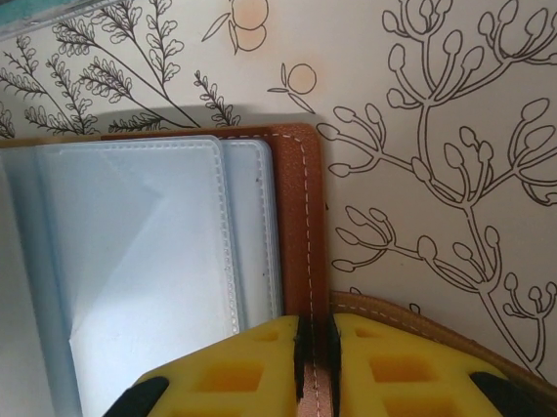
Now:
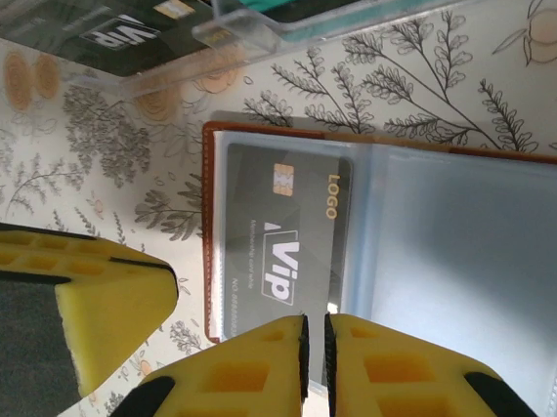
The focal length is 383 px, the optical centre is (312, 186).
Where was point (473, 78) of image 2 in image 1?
[188, 70]
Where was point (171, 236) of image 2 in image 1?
out of view
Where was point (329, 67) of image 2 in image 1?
[43, 61]
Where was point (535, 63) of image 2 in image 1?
[242, 52]
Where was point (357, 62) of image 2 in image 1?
[71, 53]
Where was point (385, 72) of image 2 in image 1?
[101, 65]
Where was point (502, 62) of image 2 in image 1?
[212, 51]
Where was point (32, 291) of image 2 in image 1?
out of view
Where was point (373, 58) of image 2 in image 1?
[87, 48]
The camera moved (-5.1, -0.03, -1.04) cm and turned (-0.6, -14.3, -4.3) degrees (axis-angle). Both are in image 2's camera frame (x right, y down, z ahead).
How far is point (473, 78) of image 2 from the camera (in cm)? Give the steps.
Match in image 1: (188, 70)
Lens distortion: small
Without the rotation = (188, 70) rotated by (0.6, 14.3, 4.3) degrees = (296, 66)
Parallax in x = 296 − 473 = -177 px
Pixels from centre = 296 − 312 = -16 px
Depth = (focal length × move right − pixels from centre × move ahead) / parallax = (383 × (-5.1) − (-16) × (-1.04)) / (-177) = (-1953.3 − 16.64) / (-177) = -1969.94 / (-177) = 11.1 cm
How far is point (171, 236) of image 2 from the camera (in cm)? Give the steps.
Match in image 1: out of view, so can't triangulate
Estimated depth ≈ 19.3 cm
